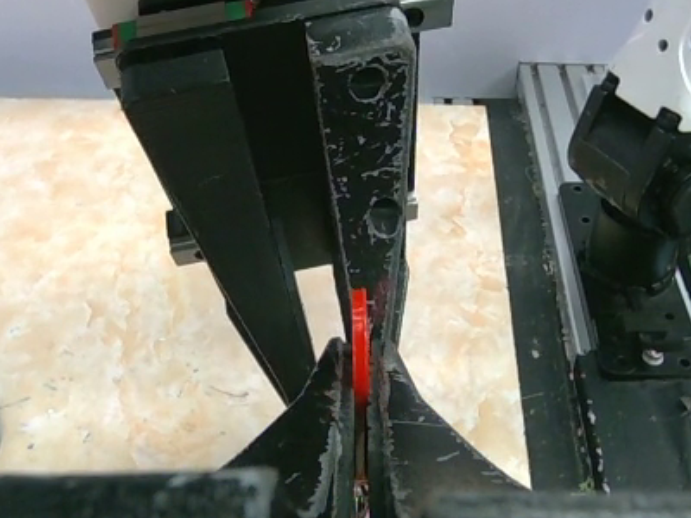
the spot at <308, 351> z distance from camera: 168 mm
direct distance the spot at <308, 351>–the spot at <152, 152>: 62 mm
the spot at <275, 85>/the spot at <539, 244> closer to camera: the spot at <275, 85>
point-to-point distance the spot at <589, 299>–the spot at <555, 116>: 256 mm
